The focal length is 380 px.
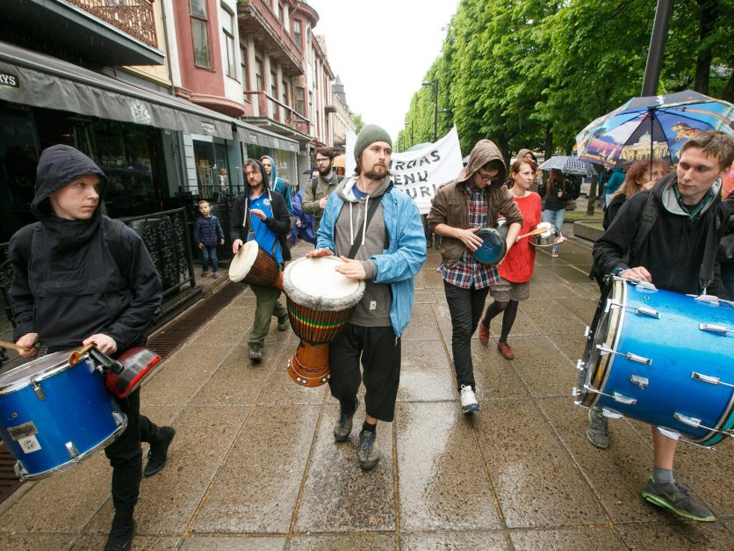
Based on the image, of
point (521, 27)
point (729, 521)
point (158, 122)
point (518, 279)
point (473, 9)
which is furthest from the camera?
point (473, 9)

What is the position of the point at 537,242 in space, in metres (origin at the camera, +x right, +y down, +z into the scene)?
(1.73, -0.33, 3.77)

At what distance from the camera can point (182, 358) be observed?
4.03 metres

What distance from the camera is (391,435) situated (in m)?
2.69

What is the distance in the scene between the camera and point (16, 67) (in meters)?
3.66

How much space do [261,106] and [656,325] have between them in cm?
2139

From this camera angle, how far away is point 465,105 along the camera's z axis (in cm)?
2154

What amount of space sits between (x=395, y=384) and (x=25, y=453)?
1.69 m

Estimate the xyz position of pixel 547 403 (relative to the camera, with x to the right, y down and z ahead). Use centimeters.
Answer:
(143, 101, 294)

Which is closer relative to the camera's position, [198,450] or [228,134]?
[198,450]

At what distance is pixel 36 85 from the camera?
3782 millimetres

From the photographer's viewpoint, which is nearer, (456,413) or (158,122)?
(456,413)

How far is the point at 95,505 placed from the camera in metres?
2.26

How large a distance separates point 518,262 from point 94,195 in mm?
3238

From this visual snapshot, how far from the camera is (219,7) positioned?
13.4 m

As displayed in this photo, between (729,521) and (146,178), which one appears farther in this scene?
(146,178)

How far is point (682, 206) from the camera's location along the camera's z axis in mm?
1975

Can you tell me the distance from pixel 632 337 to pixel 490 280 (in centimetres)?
130

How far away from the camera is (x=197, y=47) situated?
1232 cm

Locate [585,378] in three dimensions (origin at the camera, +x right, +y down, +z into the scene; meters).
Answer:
(1.11, 0.52, 1.89)

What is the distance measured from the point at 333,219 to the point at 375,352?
82 cm

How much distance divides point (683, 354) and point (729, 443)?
1.60 metres

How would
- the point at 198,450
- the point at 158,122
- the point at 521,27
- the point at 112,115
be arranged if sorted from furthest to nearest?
the point at 521,27
the point at 158,122
the point at 112,115
the point at 198,450
